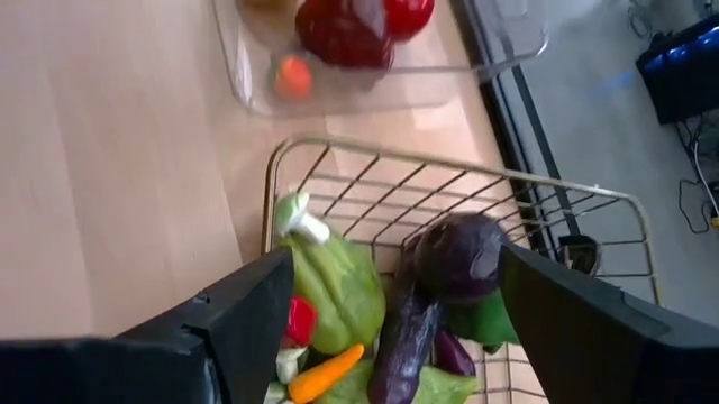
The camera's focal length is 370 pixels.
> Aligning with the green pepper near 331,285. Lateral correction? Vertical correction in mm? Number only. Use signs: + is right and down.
(-28, +75)
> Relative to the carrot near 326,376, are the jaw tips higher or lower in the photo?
Higher
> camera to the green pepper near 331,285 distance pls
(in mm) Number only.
230
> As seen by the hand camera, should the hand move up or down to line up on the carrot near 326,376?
down
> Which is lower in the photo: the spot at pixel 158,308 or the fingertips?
The spot at pixel 158,308
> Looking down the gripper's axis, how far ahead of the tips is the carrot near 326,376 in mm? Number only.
82
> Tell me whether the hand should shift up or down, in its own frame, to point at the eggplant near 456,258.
down
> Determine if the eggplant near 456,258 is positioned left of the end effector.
No
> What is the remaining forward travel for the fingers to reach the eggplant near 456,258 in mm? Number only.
114
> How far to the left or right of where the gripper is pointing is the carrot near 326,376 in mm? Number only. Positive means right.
-31
